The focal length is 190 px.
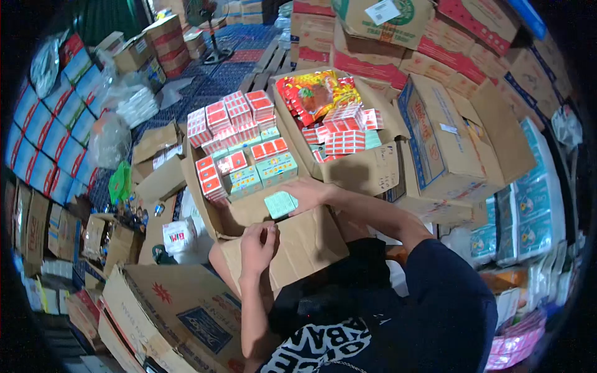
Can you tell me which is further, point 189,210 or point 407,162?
point 189,210

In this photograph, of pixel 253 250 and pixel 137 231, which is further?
pixel 137 231

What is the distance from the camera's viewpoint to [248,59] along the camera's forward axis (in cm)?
167.6

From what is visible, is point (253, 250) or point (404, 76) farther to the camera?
point (404, 76)

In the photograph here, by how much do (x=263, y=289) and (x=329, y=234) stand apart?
0.785 feet

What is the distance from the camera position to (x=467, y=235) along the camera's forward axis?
961 mm

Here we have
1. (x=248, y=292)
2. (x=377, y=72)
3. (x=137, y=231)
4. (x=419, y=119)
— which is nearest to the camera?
(x=248, y=292)

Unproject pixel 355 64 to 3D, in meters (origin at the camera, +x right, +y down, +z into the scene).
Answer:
(0.246, -0.540, 0.693)

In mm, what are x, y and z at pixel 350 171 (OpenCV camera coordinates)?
(145, -45, 536)

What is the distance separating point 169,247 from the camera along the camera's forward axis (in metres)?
0.795

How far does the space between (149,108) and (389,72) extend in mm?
1843

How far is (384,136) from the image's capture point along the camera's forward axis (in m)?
0.617

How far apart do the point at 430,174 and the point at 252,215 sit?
0.652m

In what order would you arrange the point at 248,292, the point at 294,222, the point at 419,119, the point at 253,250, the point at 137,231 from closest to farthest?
the point at 248,292, the point at 253,250, the point at 294,222, the point at 419,119, the point at 137,231

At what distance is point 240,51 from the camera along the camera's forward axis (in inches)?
71.14

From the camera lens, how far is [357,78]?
713 millimetres

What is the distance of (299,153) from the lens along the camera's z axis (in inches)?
24.14

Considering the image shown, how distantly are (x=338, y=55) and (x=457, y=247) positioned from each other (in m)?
1.363

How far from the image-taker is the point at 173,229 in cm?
82.8

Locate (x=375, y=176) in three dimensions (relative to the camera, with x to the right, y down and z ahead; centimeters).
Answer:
(23.7, -3.4, 56.7)

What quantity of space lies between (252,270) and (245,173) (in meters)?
0.363

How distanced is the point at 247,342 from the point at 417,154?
80.7cm

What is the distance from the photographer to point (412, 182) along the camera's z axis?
643mm
